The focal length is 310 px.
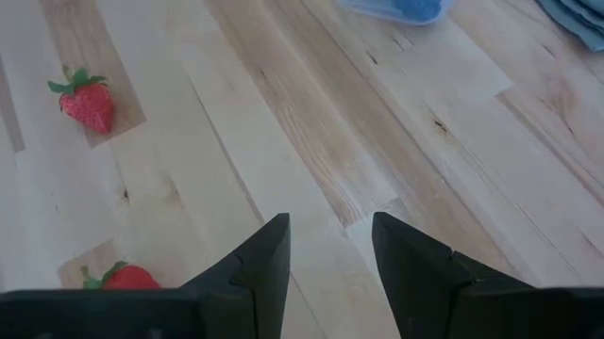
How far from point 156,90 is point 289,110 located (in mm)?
110

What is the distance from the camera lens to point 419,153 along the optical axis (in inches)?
8.66

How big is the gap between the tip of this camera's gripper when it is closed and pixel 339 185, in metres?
0.106

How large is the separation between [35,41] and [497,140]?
391 mm

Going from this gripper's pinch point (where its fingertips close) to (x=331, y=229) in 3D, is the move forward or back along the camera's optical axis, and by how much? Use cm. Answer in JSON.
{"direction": "forward", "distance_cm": 9.4}

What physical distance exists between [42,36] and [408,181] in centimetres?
33.4

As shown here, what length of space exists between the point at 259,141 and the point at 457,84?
0.161 m

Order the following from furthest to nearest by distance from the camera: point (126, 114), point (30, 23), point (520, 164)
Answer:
point (30, 23) > point (126, 114) > point (520, 164)

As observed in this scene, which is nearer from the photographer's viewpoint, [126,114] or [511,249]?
[511,249]

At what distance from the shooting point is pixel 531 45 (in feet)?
0.820

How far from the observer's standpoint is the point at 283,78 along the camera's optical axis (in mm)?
246

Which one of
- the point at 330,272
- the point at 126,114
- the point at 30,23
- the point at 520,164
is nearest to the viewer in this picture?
the point at 330,272

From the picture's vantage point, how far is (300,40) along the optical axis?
25.9cm

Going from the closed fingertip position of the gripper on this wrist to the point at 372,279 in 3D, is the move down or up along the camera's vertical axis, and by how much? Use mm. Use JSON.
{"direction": "down", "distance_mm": 49}

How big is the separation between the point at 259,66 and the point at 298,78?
35 mm

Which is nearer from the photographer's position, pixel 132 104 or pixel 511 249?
pixel 511 249

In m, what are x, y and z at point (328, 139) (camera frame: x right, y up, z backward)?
(0.018, 0.023, -0.226)

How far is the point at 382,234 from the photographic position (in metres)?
0.093

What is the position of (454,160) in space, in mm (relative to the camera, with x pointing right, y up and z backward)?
(107, 8, -217)

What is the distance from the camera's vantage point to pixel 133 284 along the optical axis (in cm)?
17.4

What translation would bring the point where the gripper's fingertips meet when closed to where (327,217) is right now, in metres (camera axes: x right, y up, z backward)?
(0.006, -0.012, -0.097)

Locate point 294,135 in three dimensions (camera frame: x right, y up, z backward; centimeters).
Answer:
(-0.7, 2.7, -22.9)

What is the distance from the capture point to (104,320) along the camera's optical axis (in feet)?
0.118

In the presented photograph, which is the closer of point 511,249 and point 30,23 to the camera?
point 511,249

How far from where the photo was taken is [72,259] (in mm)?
202

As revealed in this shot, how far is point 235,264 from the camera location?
68mm

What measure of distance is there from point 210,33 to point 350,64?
4.89 inches
